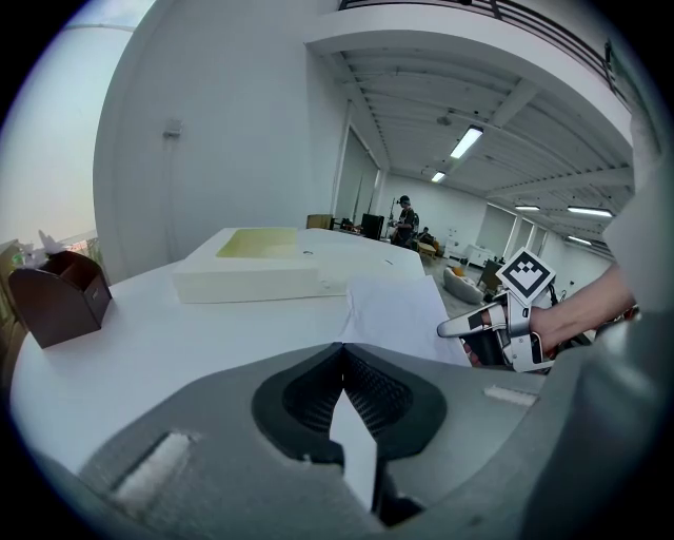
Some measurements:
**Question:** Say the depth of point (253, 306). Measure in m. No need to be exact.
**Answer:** Approximately 0.23 metres.

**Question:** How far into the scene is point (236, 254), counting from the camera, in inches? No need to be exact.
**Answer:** Depth: 15 inches.

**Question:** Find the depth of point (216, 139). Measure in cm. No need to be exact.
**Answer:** About 62 centimetres from the camera.

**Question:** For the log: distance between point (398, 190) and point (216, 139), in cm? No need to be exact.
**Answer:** It's about 499 centimetres.

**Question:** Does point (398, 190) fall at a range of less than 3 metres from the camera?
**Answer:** No.

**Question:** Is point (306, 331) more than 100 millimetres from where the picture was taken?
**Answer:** Yes.

